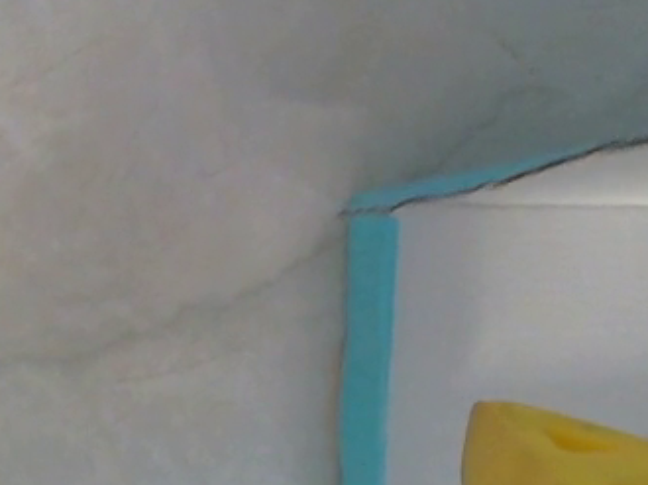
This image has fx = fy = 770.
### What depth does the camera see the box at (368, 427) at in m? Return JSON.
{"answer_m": 0.256}

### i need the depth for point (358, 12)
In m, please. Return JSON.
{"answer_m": 0.236}

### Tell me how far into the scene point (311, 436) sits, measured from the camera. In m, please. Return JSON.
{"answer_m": 0.254}

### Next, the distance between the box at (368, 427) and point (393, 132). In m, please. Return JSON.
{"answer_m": 0.093}

